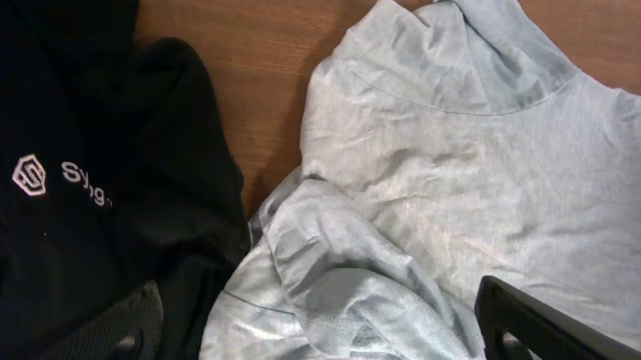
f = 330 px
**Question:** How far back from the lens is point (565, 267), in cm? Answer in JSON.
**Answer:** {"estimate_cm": 24.3}

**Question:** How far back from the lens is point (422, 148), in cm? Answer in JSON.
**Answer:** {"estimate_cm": 26.3}

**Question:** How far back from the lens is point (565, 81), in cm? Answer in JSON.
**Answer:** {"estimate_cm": 28.3}

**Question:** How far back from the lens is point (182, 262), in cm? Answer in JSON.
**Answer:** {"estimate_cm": 20.7}

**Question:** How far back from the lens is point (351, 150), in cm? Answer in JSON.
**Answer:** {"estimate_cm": 26.0}

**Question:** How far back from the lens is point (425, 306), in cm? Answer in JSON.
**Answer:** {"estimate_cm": 21.6}

